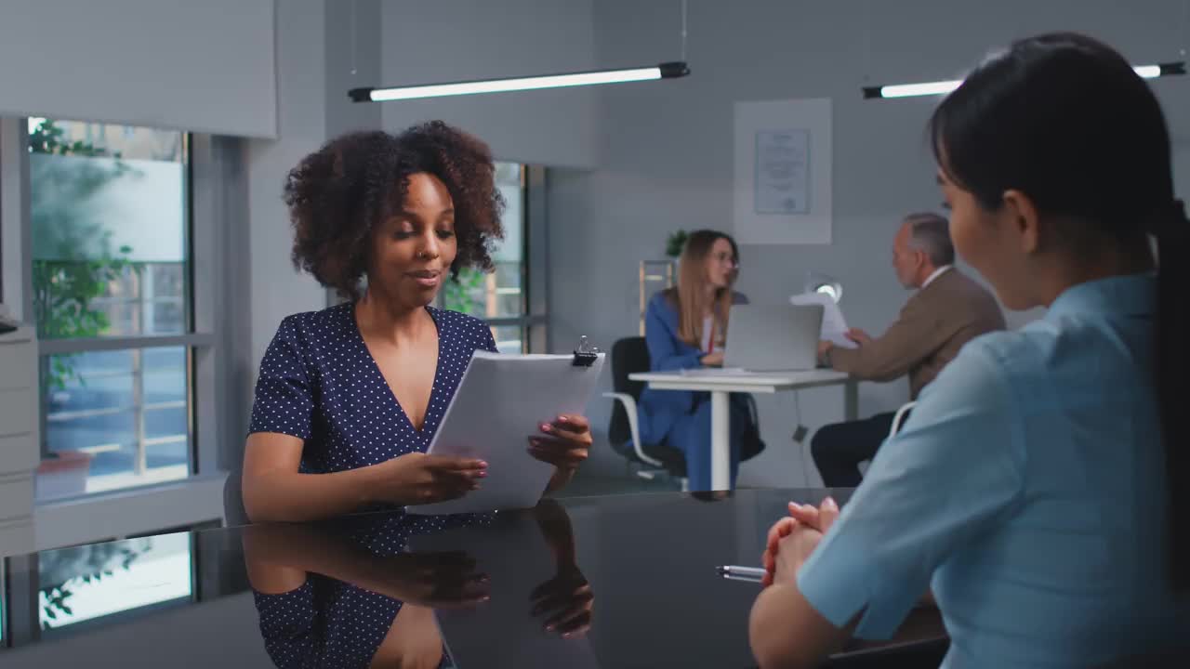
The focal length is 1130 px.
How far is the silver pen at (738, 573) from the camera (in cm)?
150.5
